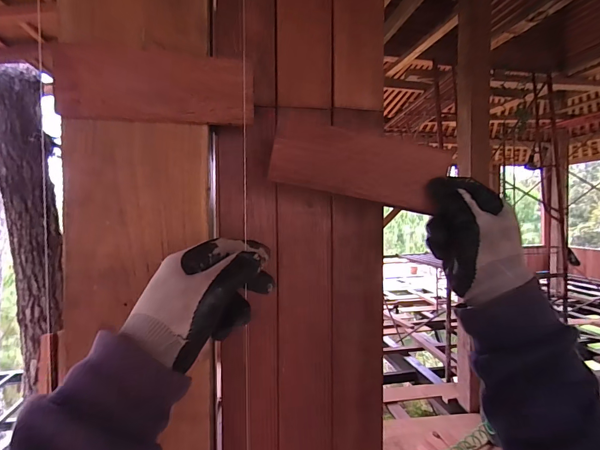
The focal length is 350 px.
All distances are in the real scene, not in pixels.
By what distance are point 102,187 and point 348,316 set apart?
0.994 ft

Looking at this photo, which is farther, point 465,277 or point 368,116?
point 368,116

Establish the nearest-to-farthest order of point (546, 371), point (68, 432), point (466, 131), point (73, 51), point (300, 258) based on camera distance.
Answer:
1. point (68, 432)
2. point (546, 371)
3. point (73, 51)
4. point (300, 258)
5. point (466, 131)

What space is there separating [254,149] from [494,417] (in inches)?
13.99

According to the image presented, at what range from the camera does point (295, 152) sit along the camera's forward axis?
344 mm

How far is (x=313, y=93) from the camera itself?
409 millimetres

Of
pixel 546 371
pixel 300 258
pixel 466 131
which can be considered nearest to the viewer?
pixel 546 371

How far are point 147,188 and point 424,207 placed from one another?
0.915ft

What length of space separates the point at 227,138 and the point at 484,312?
31.2cm

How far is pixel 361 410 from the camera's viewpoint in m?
0.428

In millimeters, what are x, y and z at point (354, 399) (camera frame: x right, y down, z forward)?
(68, 216, 426)

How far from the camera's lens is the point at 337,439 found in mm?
427

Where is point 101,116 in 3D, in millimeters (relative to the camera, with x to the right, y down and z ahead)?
(-188, -103, 336)

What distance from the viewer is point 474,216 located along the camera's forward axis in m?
0.303

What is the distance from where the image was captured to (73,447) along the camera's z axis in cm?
19.7

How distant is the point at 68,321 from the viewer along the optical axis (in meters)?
0.345

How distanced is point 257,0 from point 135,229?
0.282m

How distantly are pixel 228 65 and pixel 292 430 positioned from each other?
0.418m

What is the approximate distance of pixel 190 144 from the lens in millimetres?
357

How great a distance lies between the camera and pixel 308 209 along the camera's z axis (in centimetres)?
41.2

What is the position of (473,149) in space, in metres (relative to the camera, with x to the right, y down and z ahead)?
(1.229, -0.537, 2.399)

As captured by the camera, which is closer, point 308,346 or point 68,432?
point 68,432

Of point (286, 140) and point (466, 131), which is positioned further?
point (466, 131)
